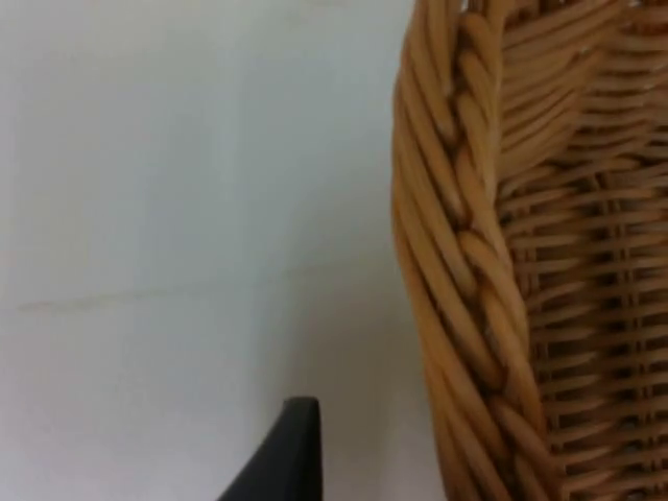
Query: How far is pixel 352,245 from where the picture was taken? Roughly is fine.
Result: 6 inches
Query: Can you tell how far pixel 558,181 is from the camera? Roughly is fine.
Result: 7 inches
Query: Estimate the camera's range to pixel 228,375. Roughly is fine.
Result: 6 inches
Query: Can you estimate how far pixel 352,245 is from pixel 558,181? Roughly is fine.
Result: 2 inches
Query: At what distance from the camera does pixel 30,297 appear? Roughly is fine.
Result: 6 inches
Query: i need the depth for pixel 215,424
Roughly is fine.
Result: 6 inches
Query: camera to pixel 258,362 distance pls
Roughly is fine.
Result: 6 inches
